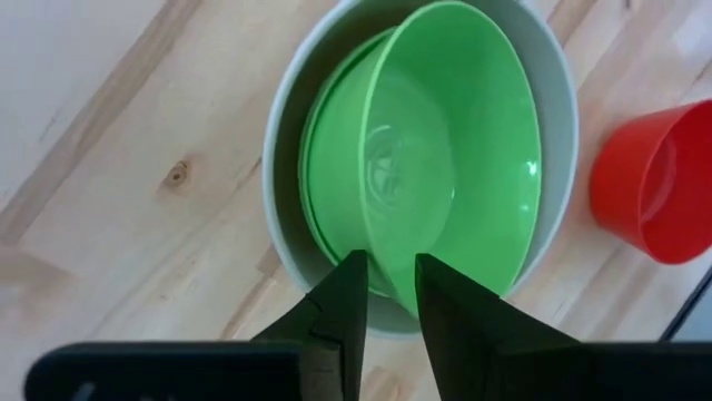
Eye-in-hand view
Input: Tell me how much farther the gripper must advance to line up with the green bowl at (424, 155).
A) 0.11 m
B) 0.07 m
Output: B
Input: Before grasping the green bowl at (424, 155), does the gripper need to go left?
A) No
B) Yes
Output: A
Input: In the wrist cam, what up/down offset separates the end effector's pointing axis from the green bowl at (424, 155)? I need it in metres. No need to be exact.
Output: up 0.02 m
